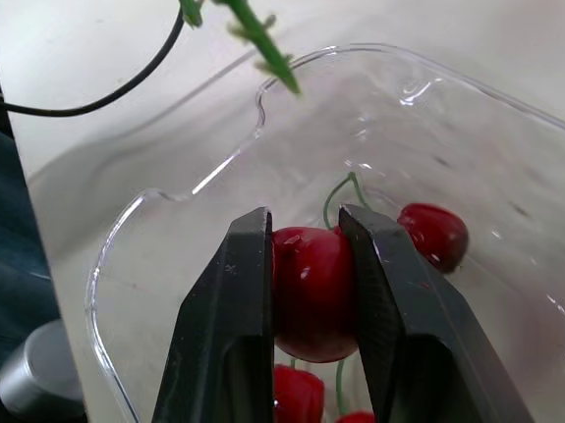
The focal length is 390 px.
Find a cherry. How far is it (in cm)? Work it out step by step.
Pixel: (438, 232)
Opposite edges: (408, 204), (462, 258)
Size in the image = √((462 - 408)² + (258 - 204)²) = 76 px
Actual size ≈ 2.9 cm
Distance = focal length × actual size / size in the image = 390 × 2.9 / 76 = 14.9 cm
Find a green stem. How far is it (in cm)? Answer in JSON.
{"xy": [340, 393], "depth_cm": 15.2}
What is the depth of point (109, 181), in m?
0.260
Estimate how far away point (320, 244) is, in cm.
8.3
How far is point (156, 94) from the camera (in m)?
0.285
